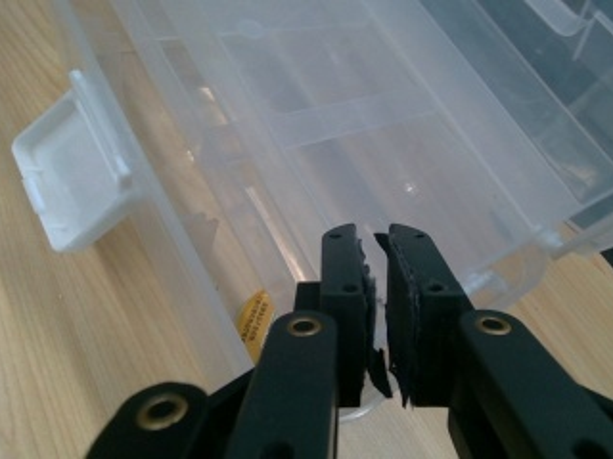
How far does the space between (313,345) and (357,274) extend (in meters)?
0.025

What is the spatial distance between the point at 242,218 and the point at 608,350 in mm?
330

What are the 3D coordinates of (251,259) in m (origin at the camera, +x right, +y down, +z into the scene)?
(-0.036, 0.020, 0.283)

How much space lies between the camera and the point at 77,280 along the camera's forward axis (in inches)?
9.71

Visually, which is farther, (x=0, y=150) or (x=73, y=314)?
(x=0, y=150)

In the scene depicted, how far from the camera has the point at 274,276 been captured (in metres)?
0.276

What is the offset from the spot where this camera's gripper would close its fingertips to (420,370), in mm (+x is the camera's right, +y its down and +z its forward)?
(5, 21, -32)

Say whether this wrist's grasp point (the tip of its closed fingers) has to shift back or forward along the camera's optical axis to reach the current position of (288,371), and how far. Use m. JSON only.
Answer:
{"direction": "back", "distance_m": 0.050}

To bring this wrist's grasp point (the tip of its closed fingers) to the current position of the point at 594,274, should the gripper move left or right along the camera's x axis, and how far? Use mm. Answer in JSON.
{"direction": "right", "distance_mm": 265}

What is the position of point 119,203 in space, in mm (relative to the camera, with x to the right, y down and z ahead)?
(-81, -11, 187)

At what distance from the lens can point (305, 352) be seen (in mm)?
66

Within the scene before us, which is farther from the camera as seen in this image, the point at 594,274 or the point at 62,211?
the point at 594,274

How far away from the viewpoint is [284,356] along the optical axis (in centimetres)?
6.5

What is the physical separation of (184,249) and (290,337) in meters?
0.107

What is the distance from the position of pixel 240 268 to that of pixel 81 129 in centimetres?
12.3

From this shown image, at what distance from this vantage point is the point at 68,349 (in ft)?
0.748

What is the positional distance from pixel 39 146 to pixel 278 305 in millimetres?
154

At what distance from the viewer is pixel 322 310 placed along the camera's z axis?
0.081 m

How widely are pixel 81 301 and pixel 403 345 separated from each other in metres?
0.214

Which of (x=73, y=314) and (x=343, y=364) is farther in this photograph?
(x=73, y=314)

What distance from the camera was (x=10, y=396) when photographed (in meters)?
0.211

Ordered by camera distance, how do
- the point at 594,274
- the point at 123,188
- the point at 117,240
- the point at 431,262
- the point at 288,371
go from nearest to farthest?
the point at 288,371, the point at 431,262, the point at 123,188, the point at 117,240, the point at 594,274

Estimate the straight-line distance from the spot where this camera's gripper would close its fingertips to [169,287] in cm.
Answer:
18.1

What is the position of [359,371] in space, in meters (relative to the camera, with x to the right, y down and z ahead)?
(0.010, 0.028, 0.080)

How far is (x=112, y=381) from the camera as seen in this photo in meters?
0.226

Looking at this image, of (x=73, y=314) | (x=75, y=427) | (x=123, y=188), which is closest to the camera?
(x=123, y=188)

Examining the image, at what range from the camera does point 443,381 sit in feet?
0.259
